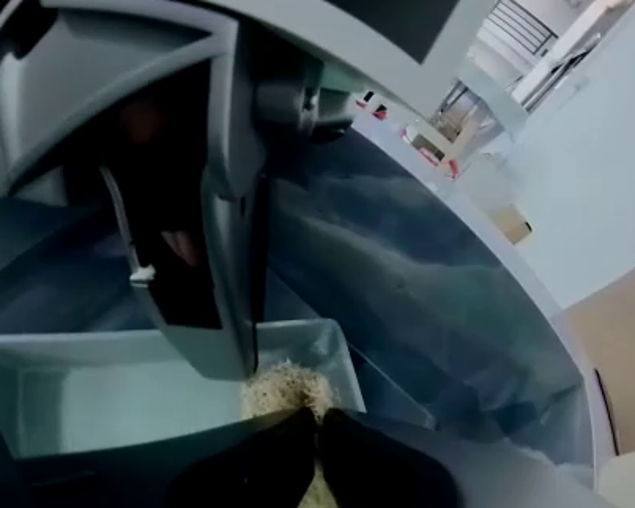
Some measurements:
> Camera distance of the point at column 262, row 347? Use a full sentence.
The point at column 262, row 347 has a depth from the camera of 14.0 centimeters.
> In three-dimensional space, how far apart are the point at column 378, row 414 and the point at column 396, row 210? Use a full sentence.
The real-world distance between the point at column 378, row 414 and the point at column 396, row 210 is approximately 15.5 centimeters.
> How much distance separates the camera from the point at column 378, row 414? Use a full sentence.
The point at column 378, row 414 has a depth from the camera of 15.8 centimeters.
